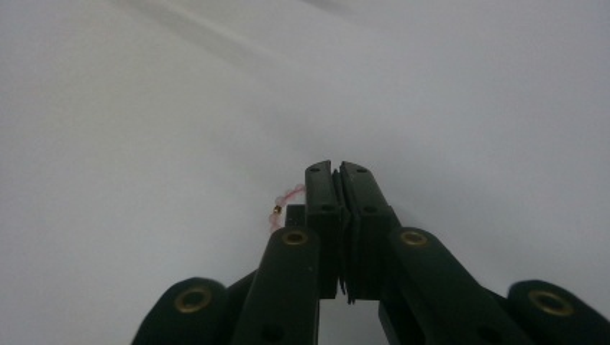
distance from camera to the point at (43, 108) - 17.5cm
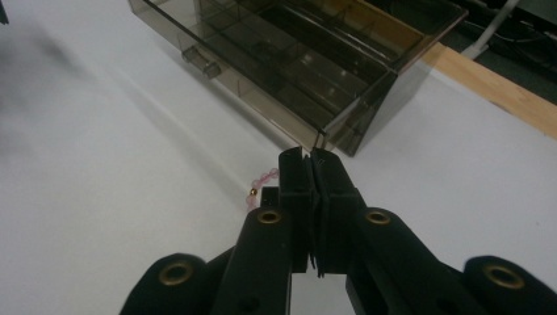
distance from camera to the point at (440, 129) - 30.9cm
